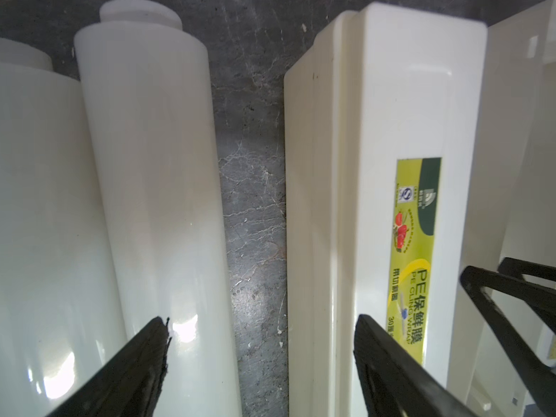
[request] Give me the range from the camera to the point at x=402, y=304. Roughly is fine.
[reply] I'd say 0.13 metres.
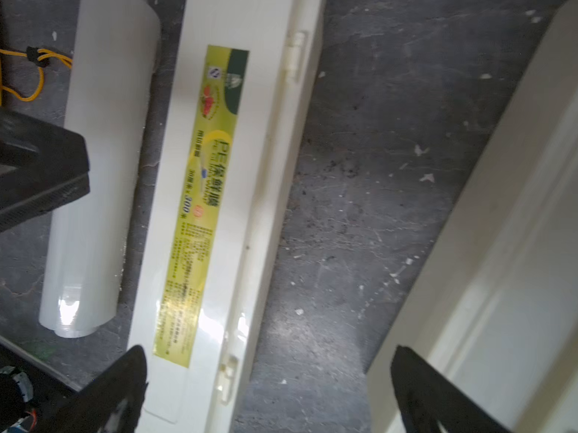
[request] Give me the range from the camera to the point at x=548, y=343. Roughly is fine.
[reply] I'd say 0.16 metres.
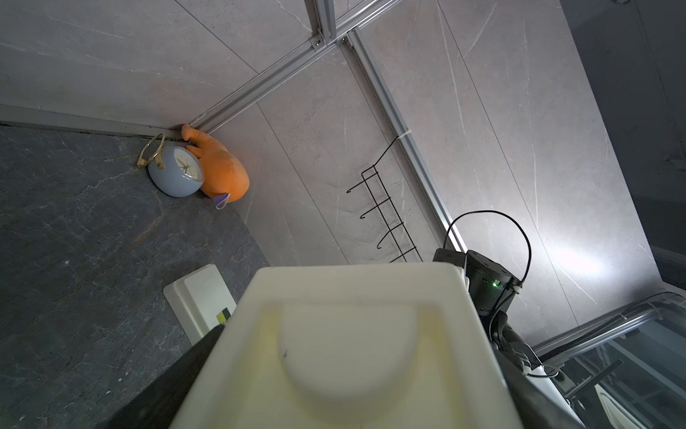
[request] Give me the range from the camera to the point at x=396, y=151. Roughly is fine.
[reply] I'd say 0.65 metres.
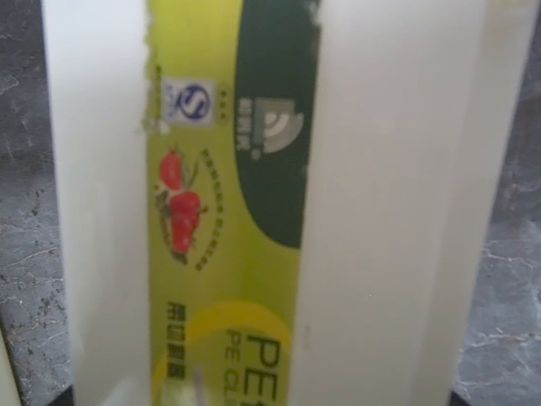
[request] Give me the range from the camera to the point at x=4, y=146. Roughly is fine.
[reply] I'd say 0.17 metres.
